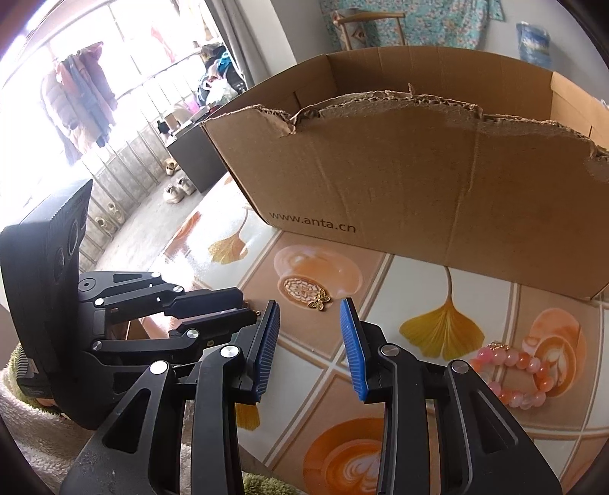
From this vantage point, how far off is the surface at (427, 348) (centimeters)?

11.1 cm

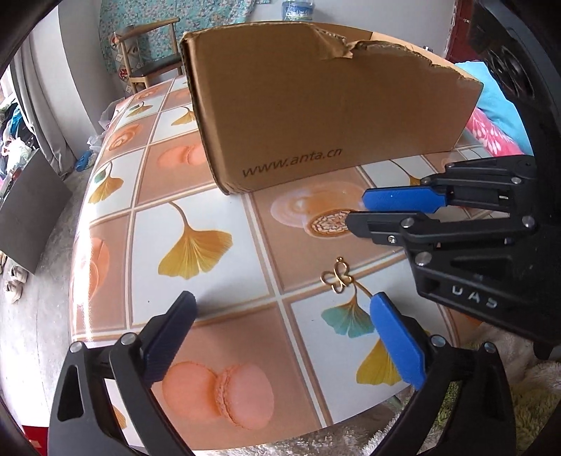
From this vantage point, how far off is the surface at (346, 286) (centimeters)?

11.7 cm

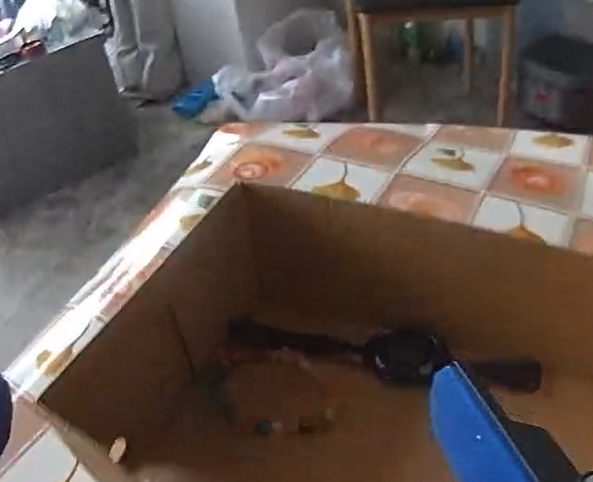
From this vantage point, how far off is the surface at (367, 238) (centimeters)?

36.3 cm

